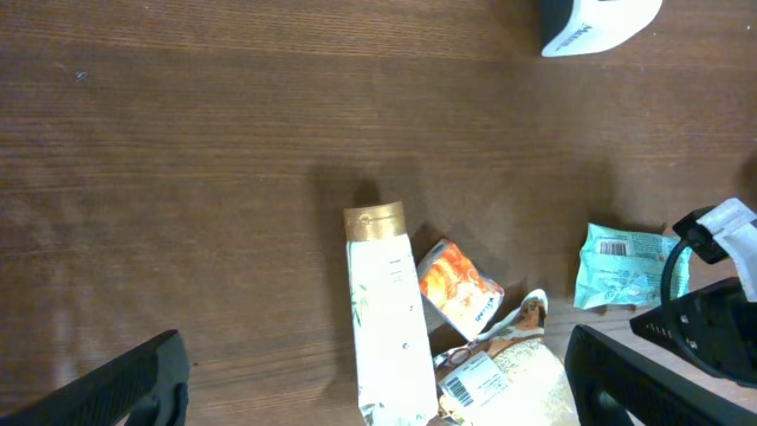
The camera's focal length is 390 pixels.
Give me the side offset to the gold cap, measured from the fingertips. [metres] left 0.004 m
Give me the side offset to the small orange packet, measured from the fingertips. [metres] right 0.074 m
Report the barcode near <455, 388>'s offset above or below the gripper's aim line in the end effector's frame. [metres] down 0.200 m
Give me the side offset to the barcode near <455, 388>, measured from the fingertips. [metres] right 0.064 m
